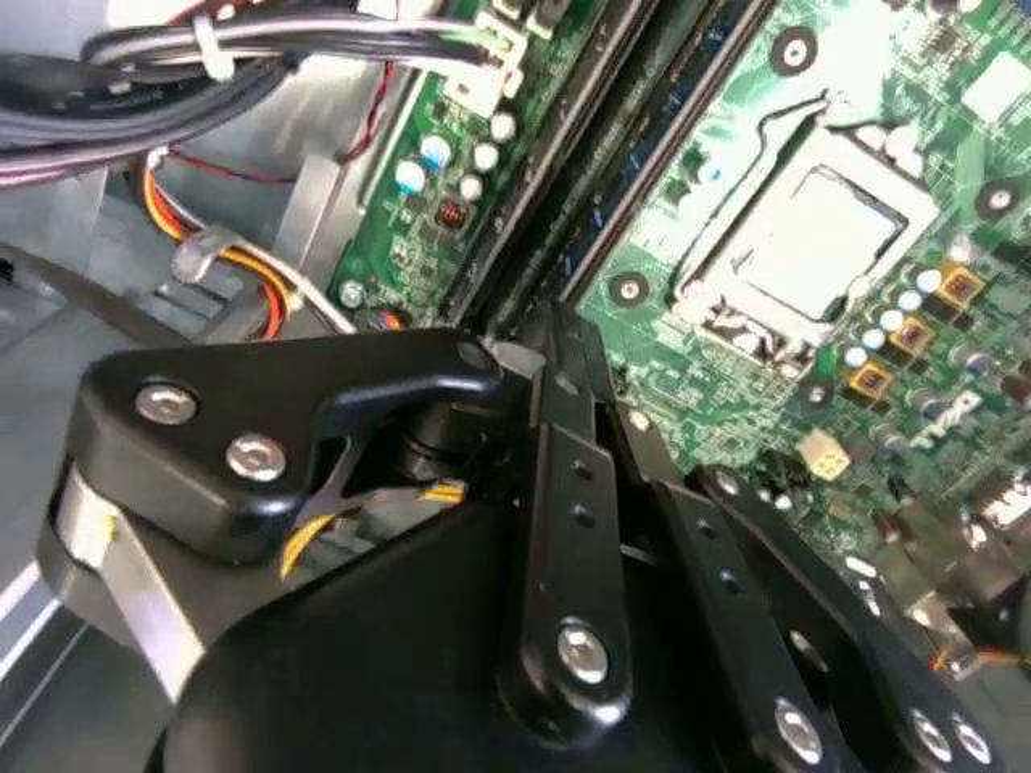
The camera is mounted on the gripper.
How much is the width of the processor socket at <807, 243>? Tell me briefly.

My estimate is 6.5 centimeters.

